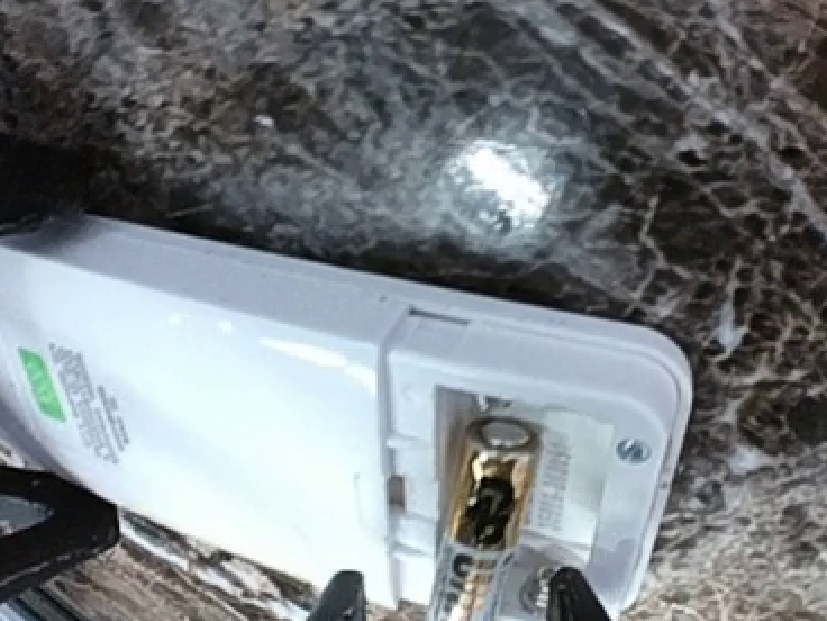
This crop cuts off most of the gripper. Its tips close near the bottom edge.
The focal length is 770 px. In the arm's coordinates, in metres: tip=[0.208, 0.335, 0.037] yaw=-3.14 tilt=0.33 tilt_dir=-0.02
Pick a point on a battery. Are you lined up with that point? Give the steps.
Battery: pixel (491, 480)
Where the gripper would land: (465, 580)
Gap right in the image ≈ 0.001 m
Gap up in the image ≈ 0.016 m
Image right, in the arm's axes = (cos(yaw), sin(yaw)) = (cos(-3.14), sin(-3.14)) = (-1.000, -0.002)
Image up, in the arm's axes = (-sin(yaw), cos(yaw)) = (0.002, -1.000)
Move = gap right · image right + gap up · image up = 0.001 · (-1.000, -0.002) + 0.016 · (0.002, -1.000) = (-0.001, -0.016) m
Target = tip + move = (0.208, 0.335) + (-0.001, -0.016) = (0.207, 0.319) m
Distance to move = √((-0.001)² + (-0.016)²) = 0.016 m
Lined up (within 0.02 m)? 0.016 < 0.02, so yes
